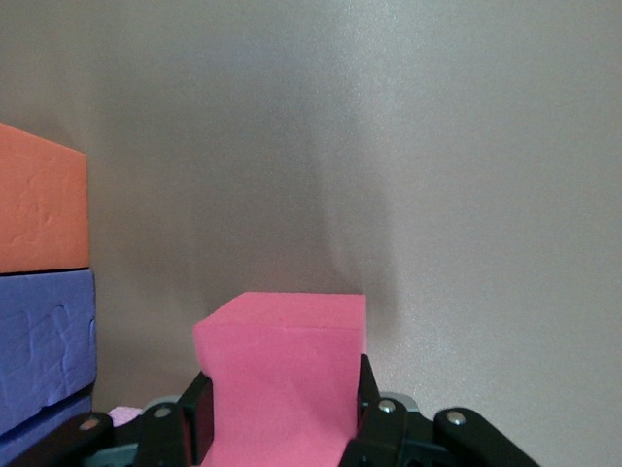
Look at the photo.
- real distance the crimson red block near (283, 369) to pixel (257, 201): 88 mm.
- farther target (the crimson red block near (283, 369), pixel (243, 41)): Pixel (243, 41).
- pixel (216, 59) range from camera: 191 mm.
- farthest of pixel (326, 367) and pixel (432, 289): Pixel (432, 289).
